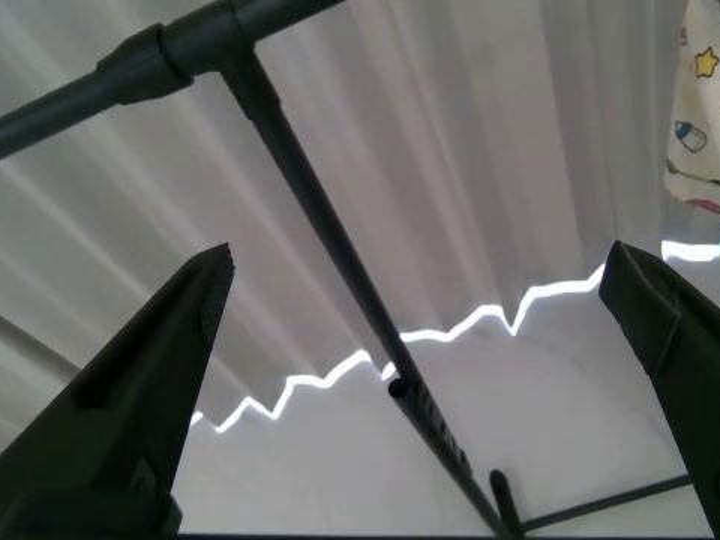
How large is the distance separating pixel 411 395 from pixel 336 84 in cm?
59.1

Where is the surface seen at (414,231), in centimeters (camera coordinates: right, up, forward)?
(13.1, 9.2, 117.3)

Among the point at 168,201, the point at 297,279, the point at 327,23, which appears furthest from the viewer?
the point at 297,279

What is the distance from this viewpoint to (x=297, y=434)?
4.585 ft

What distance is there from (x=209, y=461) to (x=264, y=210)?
818 millimetres

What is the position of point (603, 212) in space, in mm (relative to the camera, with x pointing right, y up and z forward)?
(628, 149, 1240)

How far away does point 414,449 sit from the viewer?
1.253 metres

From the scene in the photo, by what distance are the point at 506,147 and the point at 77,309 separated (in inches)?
41.25

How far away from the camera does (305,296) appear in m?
1.266

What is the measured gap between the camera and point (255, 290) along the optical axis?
1.230m

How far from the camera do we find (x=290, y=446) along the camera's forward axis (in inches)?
54.45

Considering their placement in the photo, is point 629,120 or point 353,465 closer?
point 629,120

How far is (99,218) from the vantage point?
39.92 inches

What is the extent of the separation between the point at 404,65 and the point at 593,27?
35.8cm

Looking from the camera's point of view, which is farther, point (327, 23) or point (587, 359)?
point (587, 359)

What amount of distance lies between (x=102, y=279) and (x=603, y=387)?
1.206 metres

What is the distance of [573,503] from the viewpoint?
1047 millimetres

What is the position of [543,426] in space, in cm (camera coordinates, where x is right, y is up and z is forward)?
(44.6, -38.1, 117.2)

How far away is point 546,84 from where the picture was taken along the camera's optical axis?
95.1cm

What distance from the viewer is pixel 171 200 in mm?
1015

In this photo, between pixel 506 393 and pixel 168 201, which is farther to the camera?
pixel 506 393

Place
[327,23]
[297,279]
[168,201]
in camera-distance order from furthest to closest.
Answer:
[297,279] → [168,201] → [327,23]

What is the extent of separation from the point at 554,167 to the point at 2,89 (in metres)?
1.074
